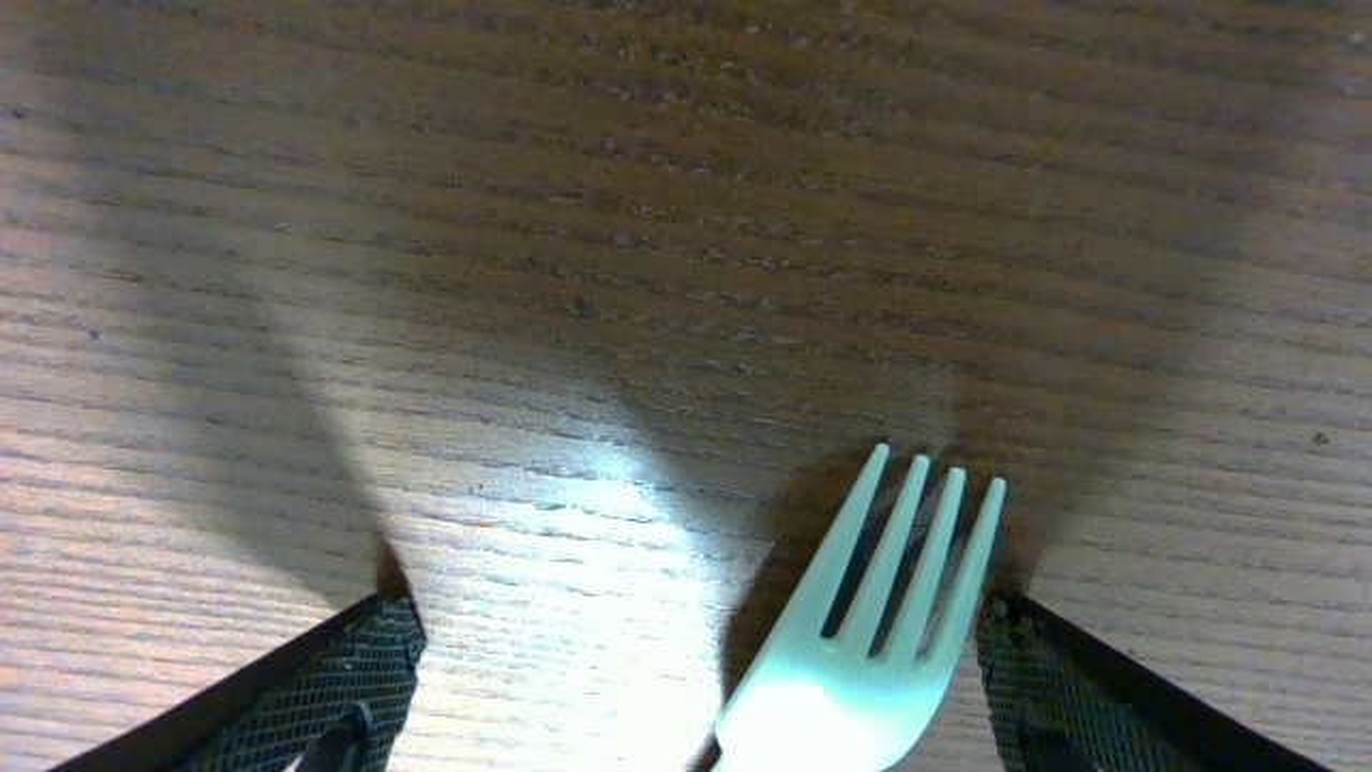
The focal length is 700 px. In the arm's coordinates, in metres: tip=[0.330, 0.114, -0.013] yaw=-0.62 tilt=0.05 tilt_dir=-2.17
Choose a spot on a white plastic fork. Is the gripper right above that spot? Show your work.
White plastic fork: at (830, 706)
Going straight down, the gripper lands at: (685, 630)
Gap right in the picture ≈ 0.018 m
Gap up in the picture ≈ 0.002 m
Picture right, in the arm's axes = (cos(yaw), sin(yaw)) = (cos(-0.62), sin(-0.62)) = (0.814, -0.581)
Picture up, in the arm's axes = (-sin(yaw), cos(yaw)) = (0.581, 0.814)
Move = gap right * picture right + gap up * picture up = 0.018 * (0.814, -0.581) + 0.002 * (0.581, 0.814) = (0.016, -0.009) m
Goal = tip + move = (0.330, 0.114) + (0.016, -0.009) = (0.346, 0.105) m
Distance to move = sqrt(0.016^2 + (-0.009)^2) = 0.018 m
Lined up (within 0.02 m)? 0.018 < 0.02, so yes
